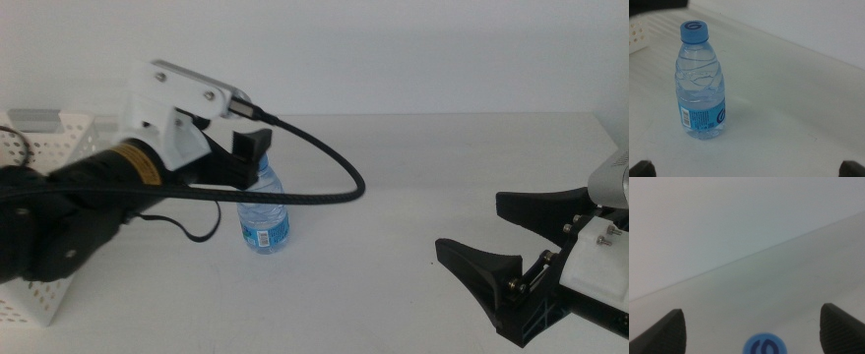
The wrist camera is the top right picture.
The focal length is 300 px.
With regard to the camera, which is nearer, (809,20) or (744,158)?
(744,158)

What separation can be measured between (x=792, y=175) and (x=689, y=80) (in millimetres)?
179

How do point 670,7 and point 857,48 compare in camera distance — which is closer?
point 670,7

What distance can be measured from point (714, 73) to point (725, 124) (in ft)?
0.380

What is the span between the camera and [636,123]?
0.459 metres

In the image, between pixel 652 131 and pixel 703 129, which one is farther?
pixel 652 131

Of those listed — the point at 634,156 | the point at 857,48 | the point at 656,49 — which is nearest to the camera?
the point at 634,156

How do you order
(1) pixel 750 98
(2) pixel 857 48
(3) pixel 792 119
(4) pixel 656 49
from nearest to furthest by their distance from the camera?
(3) pixel 792 119 < (1) pixel 750 98 < (2) pixel 857 48 < (4) pixel 656 49

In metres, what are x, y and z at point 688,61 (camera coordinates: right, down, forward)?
(-0.069, -0.032, 0.357)

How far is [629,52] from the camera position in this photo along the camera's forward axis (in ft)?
1.982

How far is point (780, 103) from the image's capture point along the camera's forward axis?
507 millimetres

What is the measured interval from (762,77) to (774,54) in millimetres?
86

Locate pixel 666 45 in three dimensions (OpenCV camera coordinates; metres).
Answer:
(-0.170, -0.092, 0.642)

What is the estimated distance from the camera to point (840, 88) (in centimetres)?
54.3

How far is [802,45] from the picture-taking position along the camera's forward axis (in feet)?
2.148

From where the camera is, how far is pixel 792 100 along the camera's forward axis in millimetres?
514

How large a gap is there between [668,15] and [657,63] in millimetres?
212

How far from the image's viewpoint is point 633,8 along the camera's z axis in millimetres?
255

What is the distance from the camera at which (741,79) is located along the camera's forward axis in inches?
21.89

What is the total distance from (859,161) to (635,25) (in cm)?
46.1

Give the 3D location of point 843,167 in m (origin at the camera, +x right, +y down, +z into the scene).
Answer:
(0.036, 0.029, 0.113)

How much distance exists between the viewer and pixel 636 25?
588mm

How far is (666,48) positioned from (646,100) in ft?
0.558
